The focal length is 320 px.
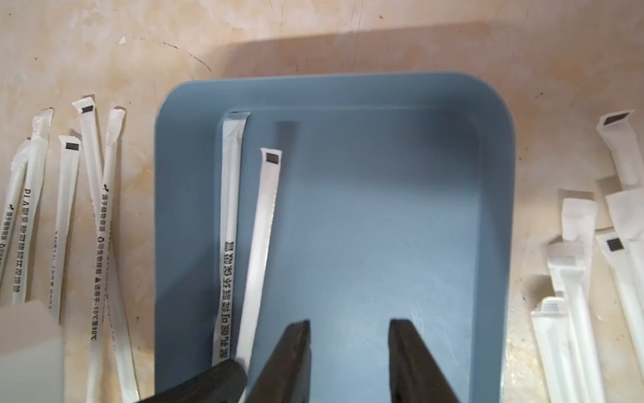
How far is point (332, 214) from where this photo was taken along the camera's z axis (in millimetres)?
194

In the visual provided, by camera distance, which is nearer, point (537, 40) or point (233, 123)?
point (537, 40)

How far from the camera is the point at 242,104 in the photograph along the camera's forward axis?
0.632 ft

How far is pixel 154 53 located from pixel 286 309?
19.6 centimetres

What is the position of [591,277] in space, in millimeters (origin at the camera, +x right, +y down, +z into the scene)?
(129, 34, 150)

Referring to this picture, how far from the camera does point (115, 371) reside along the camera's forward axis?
0.279 m

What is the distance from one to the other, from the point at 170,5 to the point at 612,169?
28.7 centimetres

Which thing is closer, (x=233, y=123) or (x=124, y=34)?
(x=233, y=123)

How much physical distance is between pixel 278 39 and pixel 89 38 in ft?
0.574

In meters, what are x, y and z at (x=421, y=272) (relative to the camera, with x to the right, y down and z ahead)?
(0.056, 0.035, 0.179)

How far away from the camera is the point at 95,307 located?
0.927 feet

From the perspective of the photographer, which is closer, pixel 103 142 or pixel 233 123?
pixel 233 123

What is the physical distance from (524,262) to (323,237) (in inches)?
4.25

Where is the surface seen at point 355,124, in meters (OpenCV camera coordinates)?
(0.020, -0.042, 0.183)

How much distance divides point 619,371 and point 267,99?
8.57 inches

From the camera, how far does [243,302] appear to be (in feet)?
0.723

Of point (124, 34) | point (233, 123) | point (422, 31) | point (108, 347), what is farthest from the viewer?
point (108, 347)

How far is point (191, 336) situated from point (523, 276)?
20.5 cm

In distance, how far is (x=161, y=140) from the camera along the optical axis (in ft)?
0.647

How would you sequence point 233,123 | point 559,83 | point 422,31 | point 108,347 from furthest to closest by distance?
point 108,347 > point 233,123 > point 422,31 > point 559,83

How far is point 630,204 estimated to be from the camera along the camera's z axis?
14.1cm

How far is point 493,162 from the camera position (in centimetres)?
15.6

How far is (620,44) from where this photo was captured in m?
0.135
